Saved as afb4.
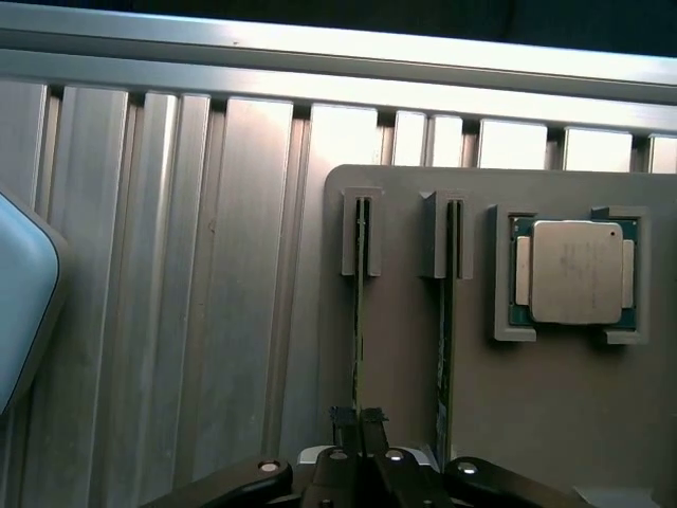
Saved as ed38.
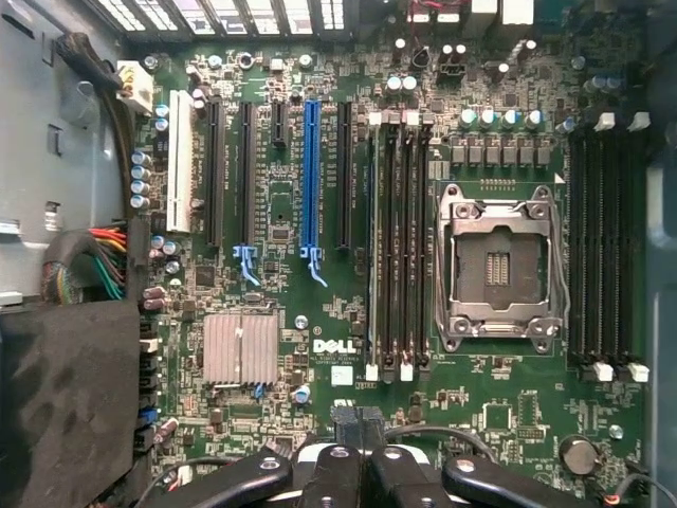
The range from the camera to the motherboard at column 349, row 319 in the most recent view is 26.2 cm.
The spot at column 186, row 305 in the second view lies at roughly 26.3 cm from the camera.
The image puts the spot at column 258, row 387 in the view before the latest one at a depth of 19.3 cm.
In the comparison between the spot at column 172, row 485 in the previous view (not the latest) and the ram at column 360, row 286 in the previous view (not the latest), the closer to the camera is the ram at column 360, row 286 in the previous view (not the latest).
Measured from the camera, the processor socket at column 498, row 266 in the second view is 25.7 cm away.
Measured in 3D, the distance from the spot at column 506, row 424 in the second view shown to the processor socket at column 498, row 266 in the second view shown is 9.9 cm.
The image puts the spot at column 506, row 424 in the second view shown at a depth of 25.7 cm.
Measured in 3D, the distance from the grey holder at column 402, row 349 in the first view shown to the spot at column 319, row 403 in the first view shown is 4.5 cm.
